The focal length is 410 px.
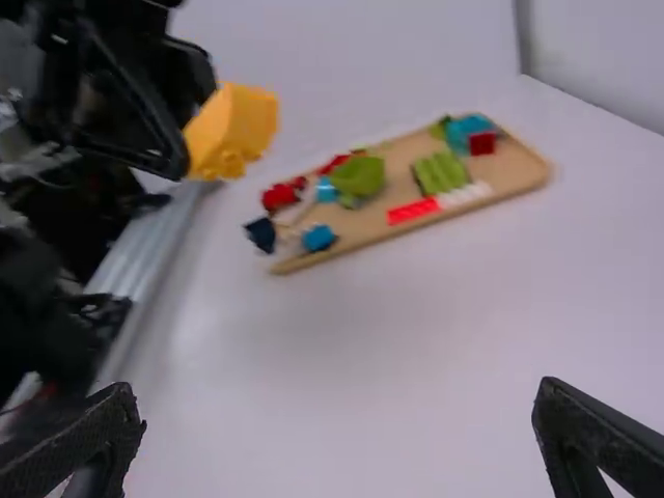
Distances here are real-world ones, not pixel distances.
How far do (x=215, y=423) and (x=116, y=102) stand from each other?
11.24 inches

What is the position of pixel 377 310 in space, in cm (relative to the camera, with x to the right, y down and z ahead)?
(4.4, 5.8, 41.4)

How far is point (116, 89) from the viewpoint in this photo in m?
0.208

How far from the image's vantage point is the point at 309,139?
795 mm

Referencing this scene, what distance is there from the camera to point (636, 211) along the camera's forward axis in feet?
1.290

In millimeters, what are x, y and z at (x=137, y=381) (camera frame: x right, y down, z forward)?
(-223, 145, 461)

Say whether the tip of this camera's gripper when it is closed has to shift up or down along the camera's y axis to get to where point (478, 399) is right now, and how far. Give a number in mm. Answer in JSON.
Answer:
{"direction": "down", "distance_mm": 74}

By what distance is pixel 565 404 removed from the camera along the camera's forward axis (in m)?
0.081

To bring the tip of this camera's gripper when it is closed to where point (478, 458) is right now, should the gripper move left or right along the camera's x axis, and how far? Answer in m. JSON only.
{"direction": "right", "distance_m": 0.097}

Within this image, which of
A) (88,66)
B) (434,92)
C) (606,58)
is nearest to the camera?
(88,66)

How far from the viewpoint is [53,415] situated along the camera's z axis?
1.249ft

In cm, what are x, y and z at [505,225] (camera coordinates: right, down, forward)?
(19.0, -3.1, 44.7)

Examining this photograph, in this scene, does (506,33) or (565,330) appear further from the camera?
(506,33)

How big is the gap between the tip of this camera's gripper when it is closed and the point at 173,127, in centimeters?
16.3

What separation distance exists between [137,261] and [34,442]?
24.06 inches

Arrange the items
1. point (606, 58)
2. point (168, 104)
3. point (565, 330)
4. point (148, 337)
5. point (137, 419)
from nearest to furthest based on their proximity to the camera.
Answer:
point (137, 419), point (168, 104), point (565, 330), point (148, 337), point (606, 58)

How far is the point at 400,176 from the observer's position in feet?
1.982

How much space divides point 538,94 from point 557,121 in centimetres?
12.3

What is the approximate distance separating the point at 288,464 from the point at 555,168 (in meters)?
0.447

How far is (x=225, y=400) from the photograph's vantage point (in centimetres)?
39.1

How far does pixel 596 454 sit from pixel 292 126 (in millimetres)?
768

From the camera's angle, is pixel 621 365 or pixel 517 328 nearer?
pixel 621 365

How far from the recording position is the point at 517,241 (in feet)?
1.380

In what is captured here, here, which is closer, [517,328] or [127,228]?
[517,328]

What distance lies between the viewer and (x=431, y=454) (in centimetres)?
28.3

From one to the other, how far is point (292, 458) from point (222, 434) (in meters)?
0.078

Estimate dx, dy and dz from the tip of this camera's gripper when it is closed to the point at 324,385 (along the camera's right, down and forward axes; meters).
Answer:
(-0.009, 0.083, 0.269)
